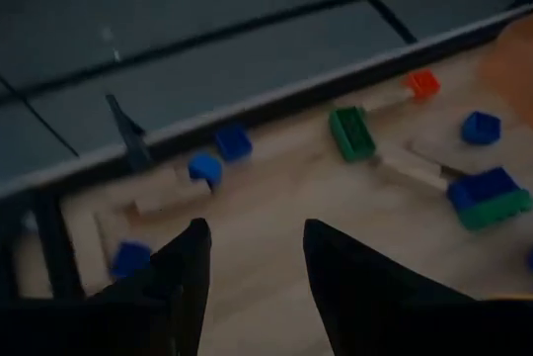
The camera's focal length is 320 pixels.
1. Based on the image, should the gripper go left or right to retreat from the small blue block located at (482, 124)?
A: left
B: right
A
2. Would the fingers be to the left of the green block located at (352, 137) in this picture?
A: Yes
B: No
A
